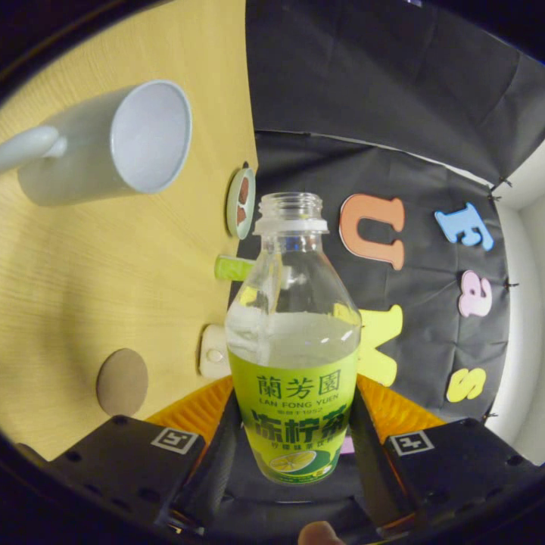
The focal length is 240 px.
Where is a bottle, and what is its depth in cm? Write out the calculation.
Location: (294, 316)
Endpoints: (226, 332), (359, 344)
Size in the image = sqrt((359 - 226)**2 + (344 - 332)**2) = 134 px
Physical size ~ 5.5 cm
Depth = focal length * physical size / size in the image = 240 * 5.5 / 134 = 9.9 cm
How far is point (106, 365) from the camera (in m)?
0.171
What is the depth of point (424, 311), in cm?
78.9
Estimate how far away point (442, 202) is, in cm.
89.8
